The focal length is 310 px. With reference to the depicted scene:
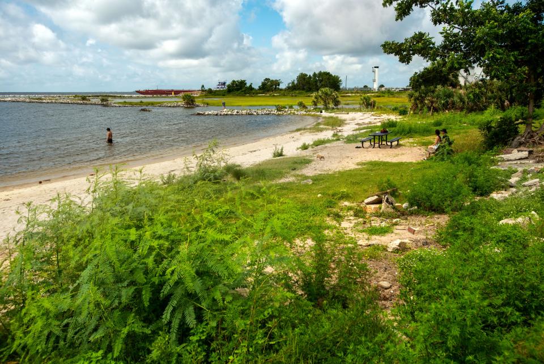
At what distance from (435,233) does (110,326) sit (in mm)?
6139

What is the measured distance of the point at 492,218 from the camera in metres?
5.37

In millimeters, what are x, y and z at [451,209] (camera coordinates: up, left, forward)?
(-668, -4326, 7359)

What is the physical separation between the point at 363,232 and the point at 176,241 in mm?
4598

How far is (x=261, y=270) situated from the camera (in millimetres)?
3428

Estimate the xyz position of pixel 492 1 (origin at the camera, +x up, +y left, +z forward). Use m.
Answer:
(7.02, -8.58, 11.93)

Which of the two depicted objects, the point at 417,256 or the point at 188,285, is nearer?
the point at 188,285

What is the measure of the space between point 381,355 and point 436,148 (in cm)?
1268

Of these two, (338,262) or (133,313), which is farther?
(338,262)

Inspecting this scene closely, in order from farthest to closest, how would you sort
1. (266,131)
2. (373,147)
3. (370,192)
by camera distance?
(266,131), (373,147), (370,192)

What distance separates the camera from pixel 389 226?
7.04 meters

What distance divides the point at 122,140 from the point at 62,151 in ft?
21.9

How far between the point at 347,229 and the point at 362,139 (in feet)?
44.1

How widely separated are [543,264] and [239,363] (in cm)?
322

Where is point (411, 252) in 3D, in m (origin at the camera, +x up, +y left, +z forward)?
(-1.04, -2.04, 4.48)

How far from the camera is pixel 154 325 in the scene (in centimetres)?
312

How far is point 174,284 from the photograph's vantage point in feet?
10.6

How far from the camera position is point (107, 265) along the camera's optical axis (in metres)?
3.07

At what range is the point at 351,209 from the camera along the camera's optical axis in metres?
8.36

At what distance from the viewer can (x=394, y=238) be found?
6473 mm

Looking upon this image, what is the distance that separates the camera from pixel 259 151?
79.6 ft

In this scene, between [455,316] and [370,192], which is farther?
[370,192]

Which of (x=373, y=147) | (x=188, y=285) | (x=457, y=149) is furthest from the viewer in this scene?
(x=373, y=147)
